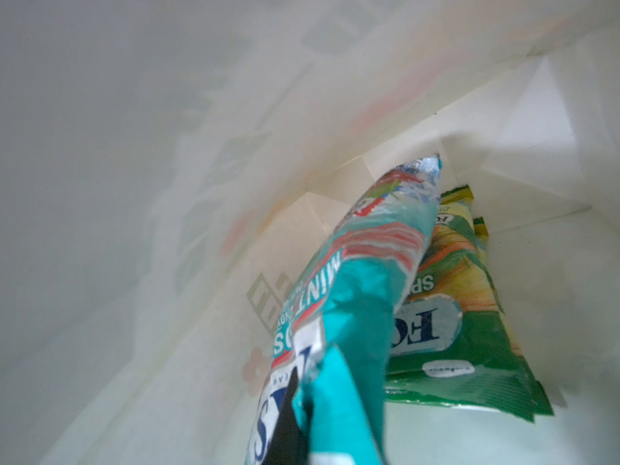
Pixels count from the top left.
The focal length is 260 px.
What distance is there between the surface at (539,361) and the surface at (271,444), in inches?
8.2 inches.
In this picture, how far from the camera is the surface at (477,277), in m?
0.147 metres.
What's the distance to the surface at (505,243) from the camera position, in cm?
21.5 centimetres.
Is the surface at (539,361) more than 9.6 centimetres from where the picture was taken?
Yes.
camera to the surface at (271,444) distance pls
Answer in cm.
6.2 centimetres.
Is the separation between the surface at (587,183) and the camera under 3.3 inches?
No.
